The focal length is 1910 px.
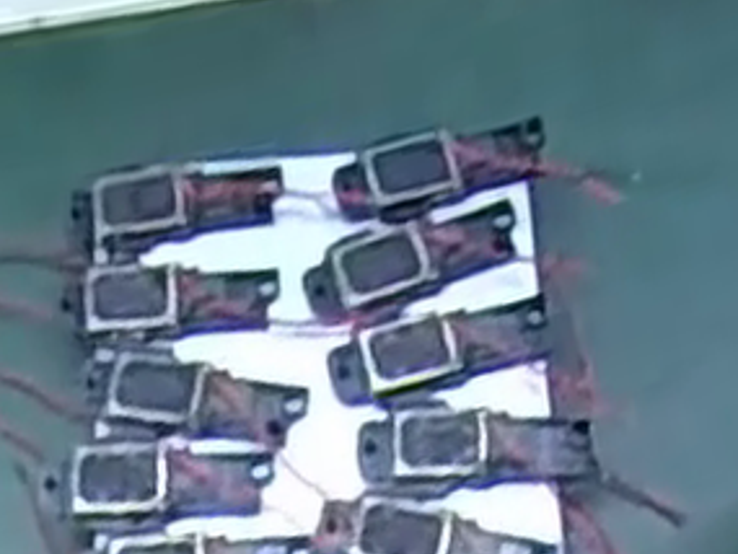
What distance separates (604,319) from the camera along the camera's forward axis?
0.353 m

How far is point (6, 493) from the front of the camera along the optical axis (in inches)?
13.66

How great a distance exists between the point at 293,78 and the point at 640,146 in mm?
70

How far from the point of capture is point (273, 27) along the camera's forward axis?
0.391 meters

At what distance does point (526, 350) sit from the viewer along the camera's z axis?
34.1 cm

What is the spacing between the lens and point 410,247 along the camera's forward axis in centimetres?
34.8

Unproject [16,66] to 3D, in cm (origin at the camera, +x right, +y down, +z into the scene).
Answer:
(-7.1, -4.3, 38.9)

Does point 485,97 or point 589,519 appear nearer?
point 589,519

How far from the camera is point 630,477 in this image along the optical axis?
34.7 cm

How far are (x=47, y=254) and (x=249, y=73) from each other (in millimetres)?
56

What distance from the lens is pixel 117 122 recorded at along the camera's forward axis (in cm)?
38.2

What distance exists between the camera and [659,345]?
354 millimetres

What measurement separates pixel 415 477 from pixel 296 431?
0.92 inches

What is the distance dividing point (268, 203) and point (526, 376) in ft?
0.194

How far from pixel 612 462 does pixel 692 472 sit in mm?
15

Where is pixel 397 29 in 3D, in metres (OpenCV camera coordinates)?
(0.006, -0.050, 0.390)

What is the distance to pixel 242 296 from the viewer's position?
34.8 centimetres

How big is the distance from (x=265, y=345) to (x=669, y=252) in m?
0.078

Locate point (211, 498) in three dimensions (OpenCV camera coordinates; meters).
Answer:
(-0.028, 0.039, 0.331)
